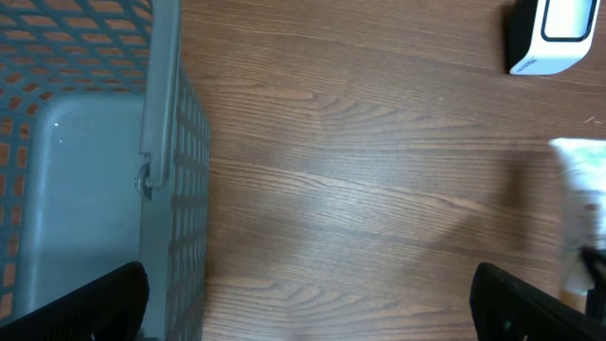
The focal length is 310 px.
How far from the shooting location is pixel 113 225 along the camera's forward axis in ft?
1.406

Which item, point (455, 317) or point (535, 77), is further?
point (535, 77)

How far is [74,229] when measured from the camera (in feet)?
1.394

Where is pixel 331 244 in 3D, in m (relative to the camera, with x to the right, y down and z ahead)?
(0.041, 0.109, 0.451)

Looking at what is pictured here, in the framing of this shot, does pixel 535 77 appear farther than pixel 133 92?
Yes

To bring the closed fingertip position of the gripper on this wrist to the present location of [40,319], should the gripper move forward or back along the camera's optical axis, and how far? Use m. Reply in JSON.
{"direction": "back", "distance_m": 0.033}

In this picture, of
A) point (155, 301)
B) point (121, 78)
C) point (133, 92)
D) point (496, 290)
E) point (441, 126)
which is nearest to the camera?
point (496, 290)

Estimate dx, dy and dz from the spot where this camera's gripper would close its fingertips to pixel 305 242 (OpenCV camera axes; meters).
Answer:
(0.003, 0.072, 0.354)

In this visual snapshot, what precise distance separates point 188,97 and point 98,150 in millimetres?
246

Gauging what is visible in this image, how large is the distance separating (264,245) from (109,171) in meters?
0.245

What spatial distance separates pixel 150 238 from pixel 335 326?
349mm

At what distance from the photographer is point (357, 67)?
1.561 ft

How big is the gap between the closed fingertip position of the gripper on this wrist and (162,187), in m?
0.117

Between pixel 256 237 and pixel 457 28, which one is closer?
pixel 256 237

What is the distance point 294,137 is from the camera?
18.15 inches

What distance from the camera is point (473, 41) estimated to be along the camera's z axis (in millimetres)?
492

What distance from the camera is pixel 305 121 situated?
464 mm

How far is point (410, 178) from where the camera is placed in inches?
18.33

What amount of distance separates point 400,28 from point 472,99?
16.1 cm

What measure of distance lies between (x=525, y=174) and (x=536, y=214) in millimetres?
64

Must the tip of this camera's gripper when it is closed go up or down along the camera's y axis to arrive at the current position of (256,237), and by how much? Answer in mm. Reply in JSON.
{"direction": "down", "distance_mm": 63}

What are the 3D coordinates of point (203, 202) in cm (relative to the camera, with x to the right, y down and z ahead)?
(-12.6, 3.9, 38.3)

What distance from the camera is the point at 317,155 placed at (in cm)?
46.1

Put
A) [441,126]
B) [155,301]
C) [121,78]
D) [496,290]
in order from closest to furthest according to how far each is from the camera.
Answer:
1. [496,290]
2. [155,301]
3. [121,78]
4. [441,126]

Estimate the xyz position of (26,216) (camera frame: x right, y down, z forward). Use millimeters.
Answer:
(-376, 62, 411)

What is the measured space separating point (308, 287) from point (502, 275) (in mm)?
395

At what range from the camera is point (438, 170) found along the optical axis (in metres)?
0.469
